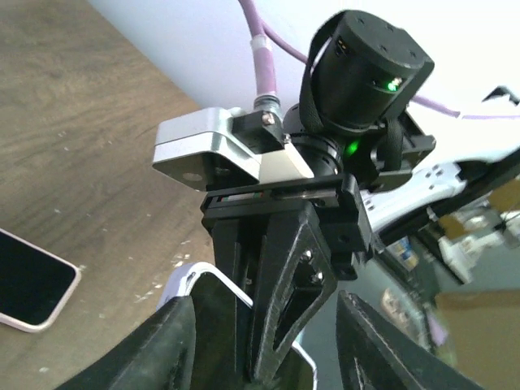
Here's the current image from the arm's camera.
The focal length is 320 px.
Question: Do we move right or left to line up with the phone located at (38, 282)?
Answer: left

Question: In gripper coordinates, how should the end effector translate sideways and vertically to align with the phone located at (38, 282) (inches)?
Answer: left by 9.0 inches; down by 5.5 inches

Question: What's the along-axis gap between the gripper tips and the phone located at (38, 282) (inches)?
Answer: 7.1 inches

